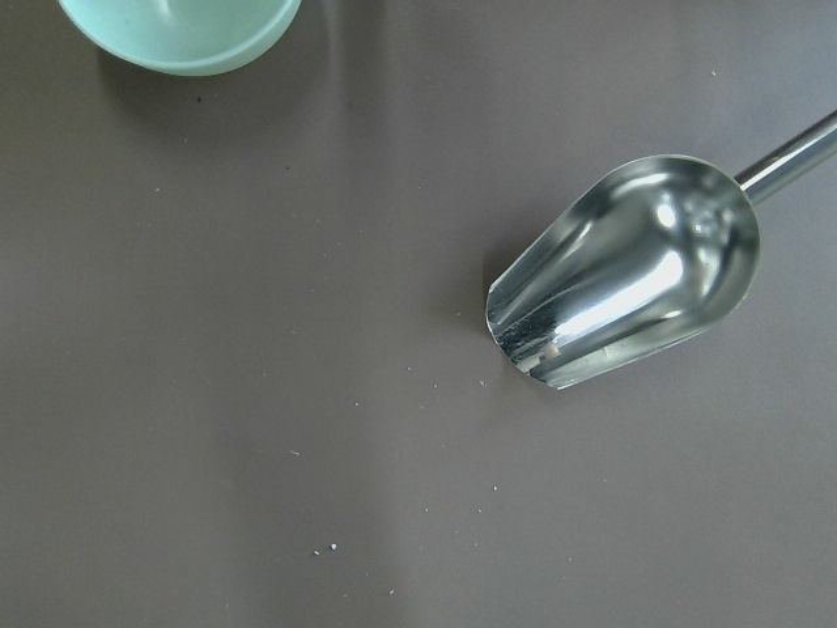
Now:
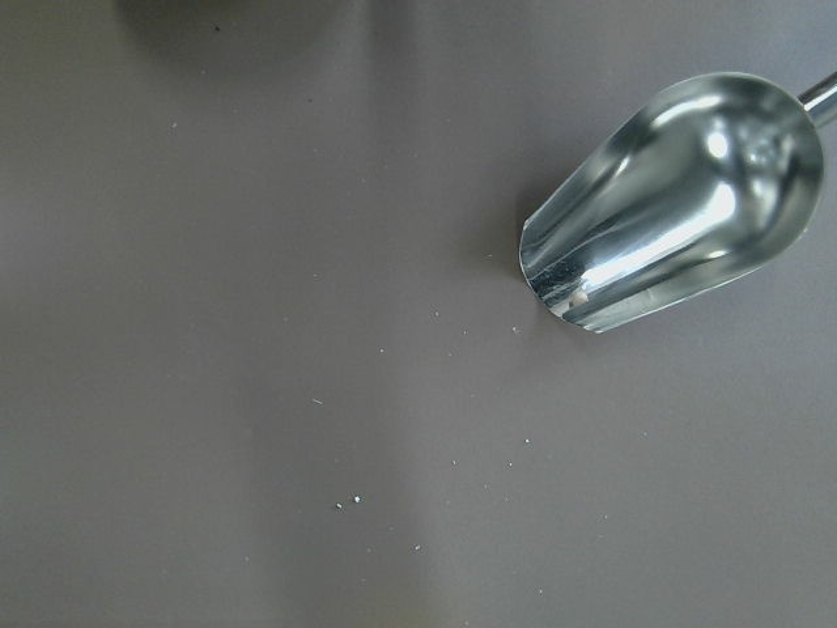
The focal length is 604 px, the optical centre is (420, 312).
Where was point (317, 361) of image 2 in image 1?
[295, 415]
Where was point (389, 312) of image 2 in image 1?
[364, 367]
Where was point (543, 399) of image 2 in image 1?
[510, 449]
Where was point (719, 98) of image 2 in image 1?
[666, 176]
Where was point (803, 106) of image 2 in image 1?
[740, 186]
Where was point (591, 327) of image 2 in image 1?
[553, 383]
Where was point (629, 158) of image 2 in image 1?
[586, 227]
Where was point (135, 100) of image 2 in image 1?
[119, 165]
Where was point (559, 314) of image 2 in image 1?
[524, 370]
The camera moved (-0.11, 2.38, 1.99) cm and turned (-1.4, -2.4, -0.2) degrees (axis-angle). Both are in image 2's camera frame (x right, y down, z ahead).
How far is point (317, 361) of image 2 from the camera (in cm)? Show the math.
In image 1: (295, 415)
Lens distortion: small
Corrected for the turn = (295, 415) rotated by (1.4, 2.4, 0.2) degrees = (321, 399)
Parallax in y = 399 - 361 = 38 px
Pixels from centre = 399 - 312 = 87 px
Depth = (focal length · move down - pixels from centre · move ahead) / parallax = (604 · 2.38 - 87 · 1.99) / 38 = (1437.52 - 173.13) / 38 = 1264.39 / 38 = 33.3 cm
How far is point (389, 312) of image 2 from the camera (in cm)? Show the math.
In image 1: (364, 367)
Lens distortion: small
Corrected for the turn = (364, 367) rotated by (1.4, 2.4, 0.2) degrees = (389, 352)
Parallax in y = 352 - 312 = 40 px
Pixels from centre = 352 - 312 = 40 px
Depth = (focal length · move down - pixels from centre · move ahead) / parallax = (604 · 2.38 - 40 · 1.99) / 40 = (1437.52 - 79.6) / 40 = 1357.92 / 40 = 33.9 cm
